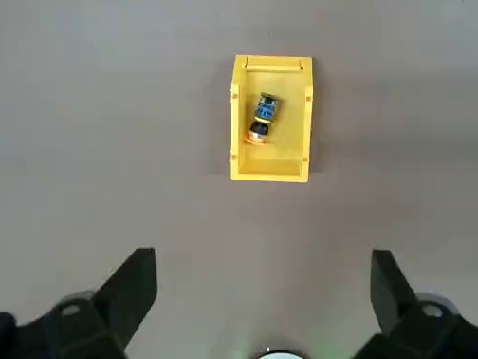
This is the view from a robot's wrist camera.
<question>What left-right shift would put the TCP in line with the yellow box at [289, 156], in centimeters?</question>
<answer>right by 0.8 centimetres</answer>
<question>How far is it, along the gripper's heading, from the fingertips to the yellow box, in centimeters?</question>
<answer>~44.6 centimetres</answer>
